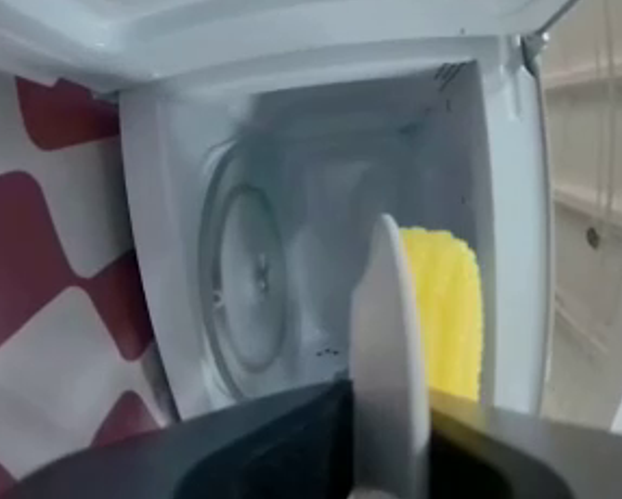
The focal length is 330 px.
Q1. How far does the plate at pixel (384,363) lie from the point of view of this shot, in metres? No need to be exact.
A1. About 0.09 metres.

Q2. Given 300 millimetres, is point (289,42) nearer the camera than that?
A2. Yep.

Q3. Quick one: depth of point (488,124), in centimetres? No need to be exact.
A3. About 14 centimetres.

